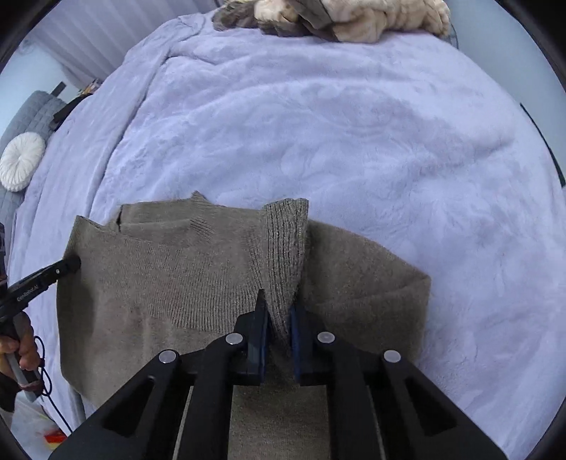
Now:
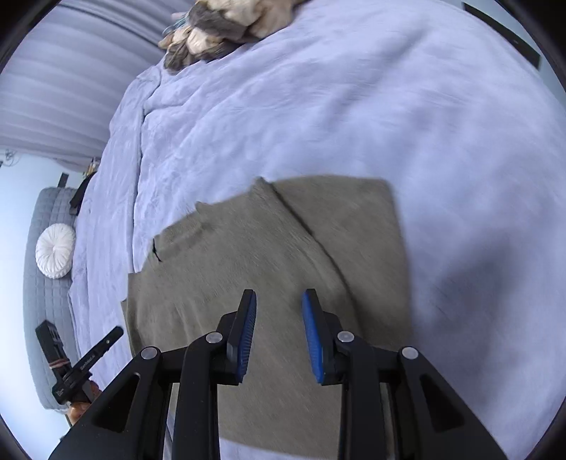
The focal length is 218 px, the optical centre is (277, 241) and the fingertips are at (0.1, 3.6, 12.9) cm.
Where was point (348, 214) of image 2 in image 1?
[378, 296]
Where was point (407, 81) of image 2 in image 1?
[484, 186]
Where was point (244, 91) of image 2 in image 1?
[310, 88]
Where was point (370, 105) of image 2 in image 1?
[444, 190]
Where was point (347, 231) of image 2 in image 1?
[370, 312]
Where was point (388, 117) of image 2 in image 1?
[458, 216]
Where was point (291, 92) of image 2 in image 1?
[369, 124]
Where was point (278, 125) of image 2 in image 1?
[339, 152]
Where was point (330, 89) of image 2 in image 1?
[414, 149]
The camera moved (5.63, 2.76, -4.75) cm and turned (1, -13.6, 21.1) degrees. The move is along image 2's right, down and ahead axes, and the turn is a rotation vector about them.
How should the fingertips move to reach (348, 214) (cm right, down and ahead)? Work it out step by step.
In image 1: (378, 296)
Lens distortion: too large to triangulate
Depth ≈ 15.6 cm
Right of the camera ≈ 5.3 cm
Down from the camera ≈ -2.0 cm
Offset = (right, down, depth) − fingertips = (5.3, -2.0, 15.6) − (0.1, 3.6, 12.9) = (5.2, -5.6, 2.7) cm
Would the fingertips close on that exact spot? no
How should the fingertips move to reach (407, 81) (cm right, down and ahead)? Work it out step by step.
In image 1: (484, 186)
Lens distortion: too large to triangulate
Depth ≈ 12.4 cm
Right of the camera ≈ 11.3 cm
Down from the camera ≈ -13.9 cm
Offset = (right, down, depth) − fingertips = (11.3, -13.9, 12.4) − (0.1, 3.6, 12.9) = (11.2, -17.5, -0.5) cm
Would the fingertips close on that exact spot? no
